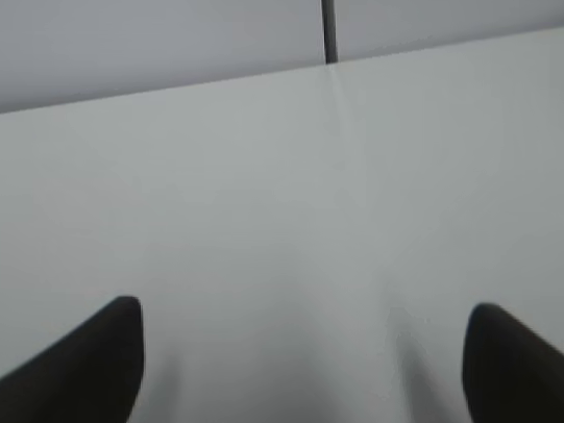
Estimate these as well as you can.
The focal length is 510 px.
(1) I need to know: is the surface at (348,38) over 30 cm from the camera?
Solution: yes
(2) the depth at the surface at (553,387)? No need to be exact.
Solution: 8 cm
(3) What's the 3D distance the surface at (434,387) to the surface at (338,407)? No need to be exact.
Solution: 3 cm
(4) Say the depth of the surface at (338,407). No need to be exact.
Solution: 17 cm
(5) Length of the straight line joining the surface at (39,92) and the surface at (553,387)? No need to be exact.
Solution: 39 cm
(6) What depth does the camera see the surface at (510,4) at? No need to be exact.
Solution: 38 cm
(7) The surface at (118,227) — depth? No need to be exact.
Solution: 25 cm
